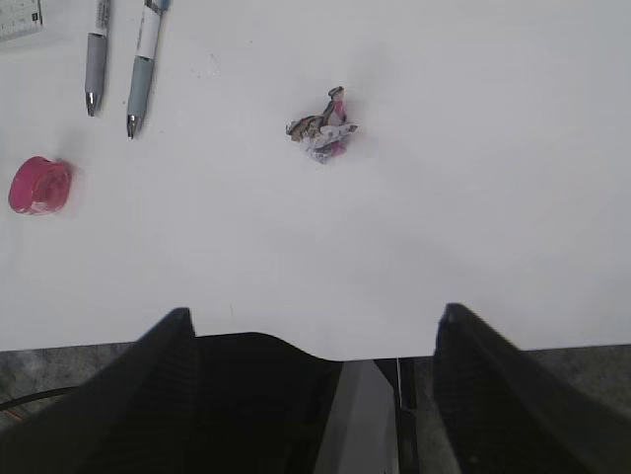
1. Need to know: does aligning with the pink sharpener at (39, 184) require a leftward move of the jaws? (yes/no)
yes
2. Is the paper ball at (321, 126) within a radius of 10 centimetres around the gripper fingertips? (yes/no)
no
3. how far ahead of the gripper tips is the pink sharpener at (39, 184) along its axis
21.8 centimetres along the approach axis.
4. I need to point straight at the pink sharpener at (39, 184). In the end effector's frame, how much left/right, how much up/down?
The gripper should go 18.2 centimetres to the left and 4.4 centimetres down.
